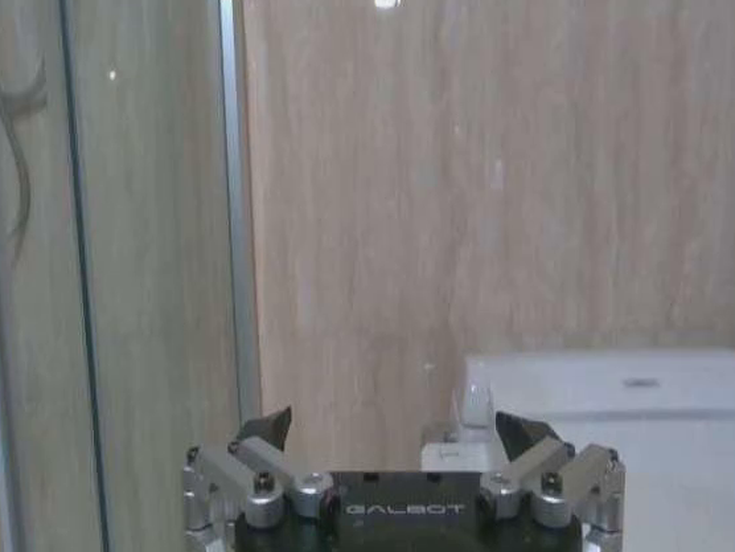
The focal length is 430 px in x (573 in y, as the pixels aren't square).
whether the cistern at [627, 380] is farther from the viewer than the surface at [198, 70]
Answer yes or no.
no

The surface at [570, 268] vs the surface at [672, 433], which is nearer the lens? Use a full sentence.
Out of the surface at [570, 268] and the surface at [672, 433], closest to the camera is the surface at [672, 433].

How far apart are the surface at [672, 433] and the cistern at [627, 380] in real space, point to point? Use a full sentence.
The surface at [672, 433] and the cistern at [627, 380] are 8 centimetres apart.

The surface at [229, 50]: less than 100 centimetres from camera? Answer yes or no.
yes

